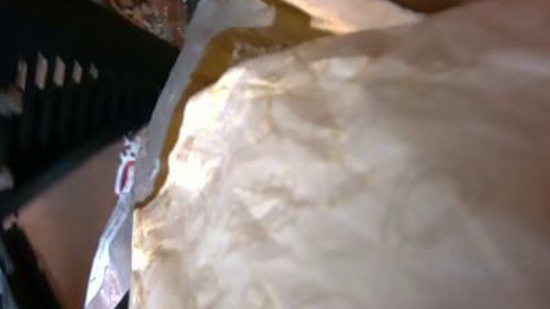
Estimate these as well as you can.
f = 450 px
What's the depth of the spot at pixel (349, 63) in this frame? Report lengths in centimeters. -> 8.6 centimeters
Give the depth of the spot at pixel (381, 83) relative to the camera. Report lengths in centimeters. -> 8.0 centimeters
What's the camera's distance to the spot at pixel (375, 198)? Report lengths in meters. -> 0.068 meters
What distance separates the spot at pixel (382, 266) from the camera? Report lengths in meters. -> 0.063 meters
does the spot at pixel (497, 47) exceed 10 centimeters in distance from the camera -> no
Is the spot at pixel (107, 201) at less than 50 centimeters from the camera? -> yes
